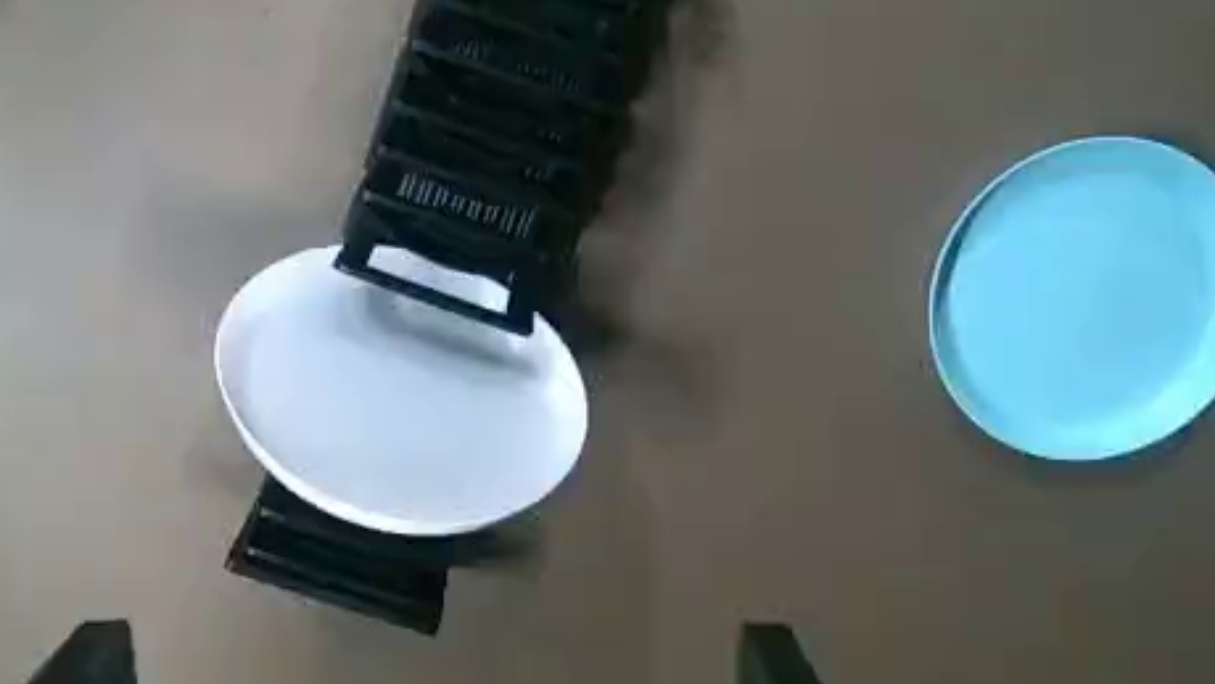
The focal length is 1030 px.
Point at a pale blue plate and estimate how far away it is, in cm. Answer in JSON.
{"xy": [1097, 283], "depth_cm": 57.9}
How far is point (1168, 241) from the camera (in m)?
0.574
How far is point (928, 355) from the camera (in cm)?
59.2
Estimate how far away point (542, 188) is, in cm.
53.8
